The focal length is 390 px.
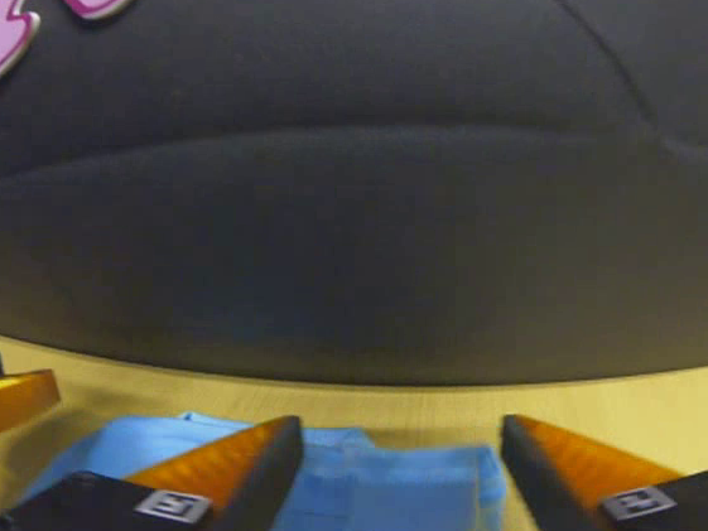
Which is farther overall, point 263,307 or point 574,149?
point 263,307

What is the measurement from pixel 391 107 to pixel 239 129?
2.60 inches

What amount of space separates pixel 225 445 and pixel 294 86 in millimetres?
157

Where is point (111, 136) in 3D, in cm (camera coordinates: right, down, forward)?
(-13.1, -7.9, 15.6)

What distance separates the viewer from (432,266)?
0.632ft

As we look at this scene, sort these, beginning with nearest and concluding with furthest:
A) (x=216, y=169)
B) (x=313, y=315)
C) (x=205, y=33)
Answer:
(x=205, y=33)
(x=216, y=169)
(x=313, y=315)

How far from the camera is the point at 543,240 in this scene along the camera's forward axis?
0.17 metres

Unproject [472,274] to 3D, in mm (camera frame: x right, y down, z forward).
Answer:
(61, 5, 193)

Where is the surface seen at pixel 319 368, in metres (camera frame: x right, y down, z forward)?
(-0.027, 0.087, 0.277)

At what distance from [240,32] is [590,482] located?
219mm

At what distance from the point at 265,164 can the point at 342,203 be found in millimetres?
41

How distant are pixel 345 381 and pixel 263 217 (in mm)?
169

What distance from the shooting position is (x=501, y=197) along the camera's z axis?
159 mm

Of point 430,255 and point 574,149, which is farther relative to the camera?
point 430,255

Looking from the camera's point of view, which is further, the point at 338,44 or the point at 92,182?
the point at 92,182

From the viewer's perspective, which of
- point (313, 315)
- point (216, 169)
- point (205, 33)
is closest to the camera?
point (205, 33)

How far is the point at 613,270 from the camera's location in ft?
0.58

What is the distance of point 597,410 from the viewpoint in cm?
22.4

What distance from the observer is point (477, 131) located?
0.458ft

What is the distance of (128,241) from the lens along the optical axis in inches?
8.11

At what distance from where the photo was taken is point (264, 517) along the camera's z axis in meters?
0.09

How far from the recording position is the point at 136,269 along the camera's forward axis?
0.22 metres

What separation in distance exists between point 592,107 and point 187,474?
21.3 cm
